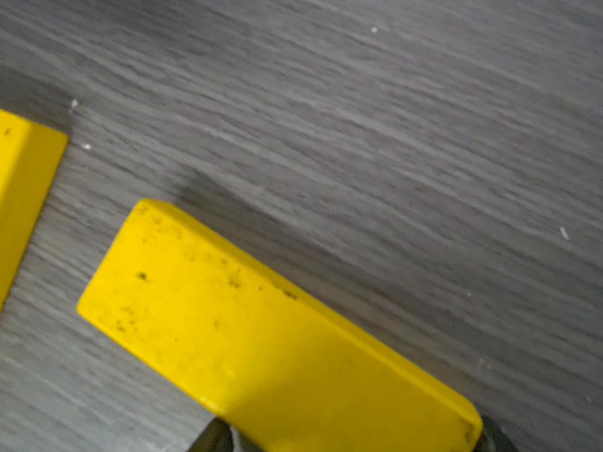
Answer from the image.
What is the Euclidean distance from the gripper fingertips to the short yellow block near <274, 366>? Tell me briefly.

The gap is 3cm.

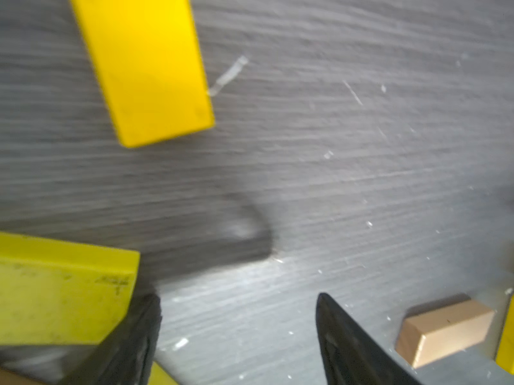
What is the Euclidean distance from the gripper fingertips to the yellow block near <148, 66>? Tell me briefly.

The gap is 9cm.

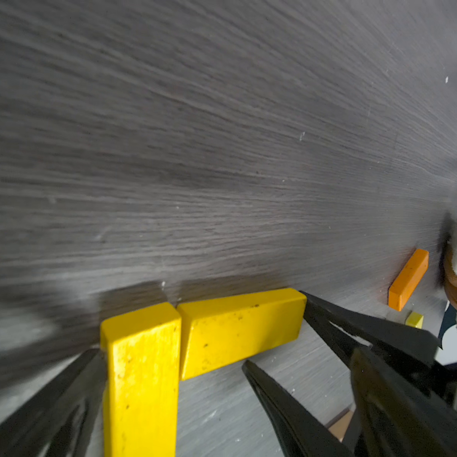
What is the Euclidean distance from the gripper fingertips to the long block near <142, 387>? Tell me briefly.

The gap is 3cm.

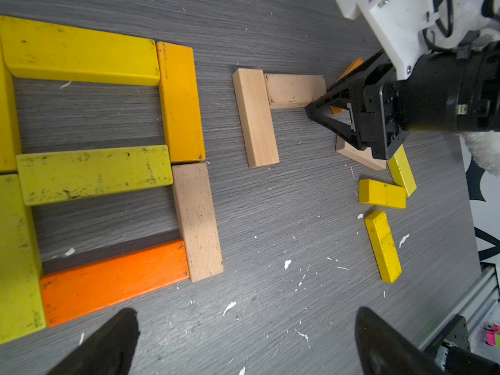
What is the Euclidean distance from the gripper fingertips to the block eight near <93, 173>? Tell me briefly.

The gap is 13cm.

